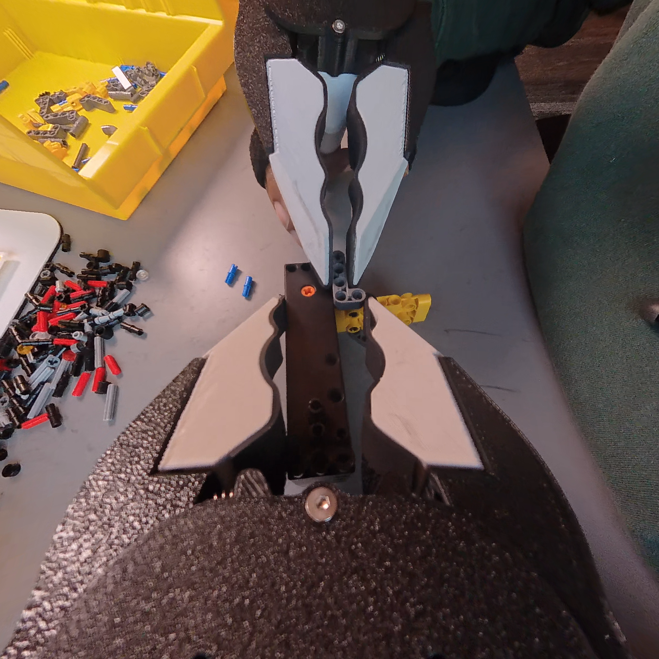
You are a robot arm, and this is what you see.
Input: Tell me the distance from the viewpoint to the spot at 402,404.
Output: 7.8 centimeters
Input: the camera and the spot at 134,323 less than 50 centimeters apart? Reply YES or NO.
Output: YES
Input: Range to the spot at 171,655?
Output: 3.6 centimeters
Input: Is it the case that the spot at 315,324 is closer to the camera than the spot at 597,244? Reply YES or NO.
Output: YES
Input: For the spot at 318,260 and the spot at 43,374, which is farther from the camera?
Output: the spot at 43,374
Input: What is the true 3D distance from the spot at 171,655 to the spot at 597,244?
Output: 23.9 centimeters
